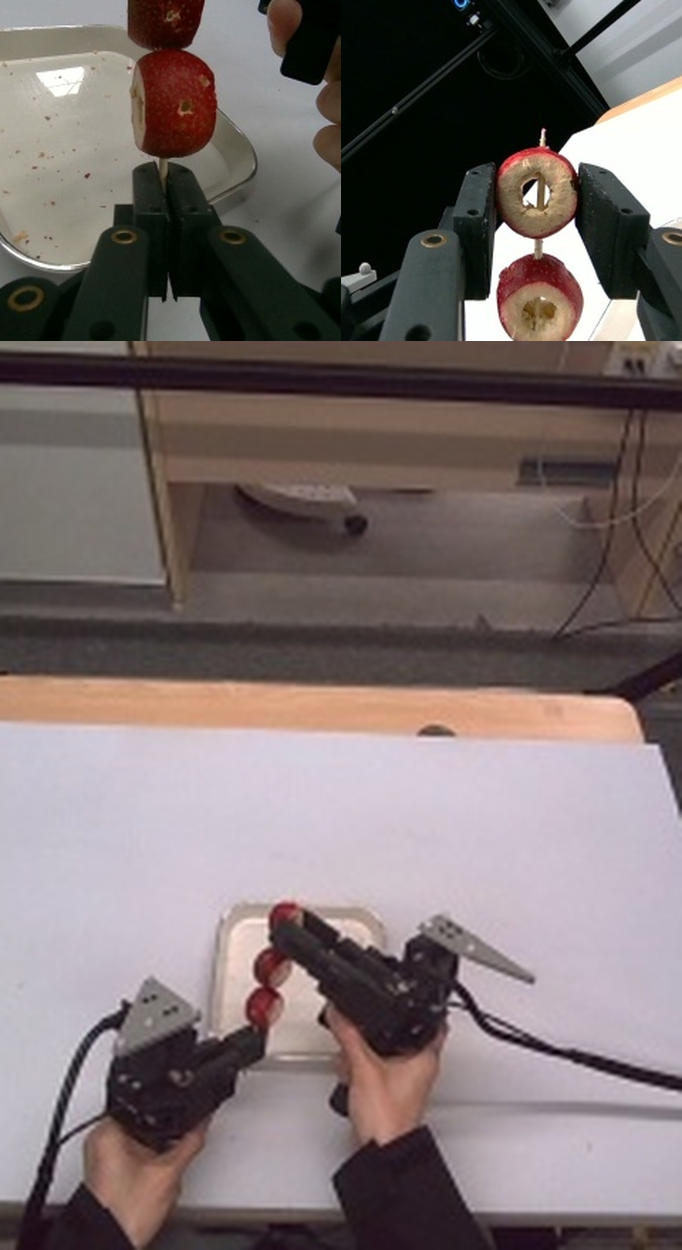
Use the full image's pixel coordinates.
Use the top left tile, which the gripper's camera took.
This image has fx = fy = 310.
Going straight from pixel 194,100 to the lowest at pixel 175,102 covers 5 millimetres.
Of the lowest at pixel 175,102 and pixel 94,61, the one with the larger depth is pixel 94,61.
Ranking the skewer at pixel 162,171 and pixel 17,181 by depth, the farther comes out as pixel 17,181.
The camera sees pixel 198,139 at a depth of 82 millimetres.
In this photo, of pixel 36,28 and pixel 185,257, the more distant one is pixel 36,28.
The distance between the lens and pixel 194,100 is 78 millimetres.
